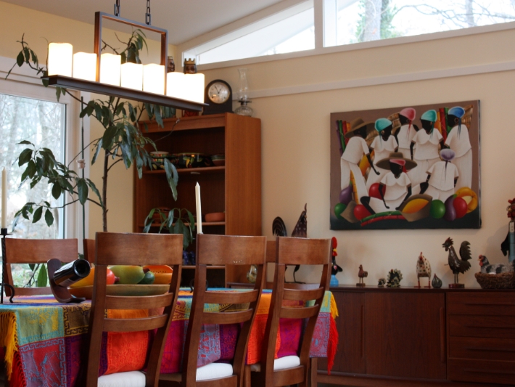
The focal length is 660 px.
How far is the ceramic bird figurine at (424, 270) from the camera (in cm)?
459.4
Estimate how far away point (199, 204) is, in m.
2.518
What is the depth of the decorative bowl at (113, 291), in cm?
224.4
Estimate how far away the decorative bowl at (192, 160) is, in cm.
528.9
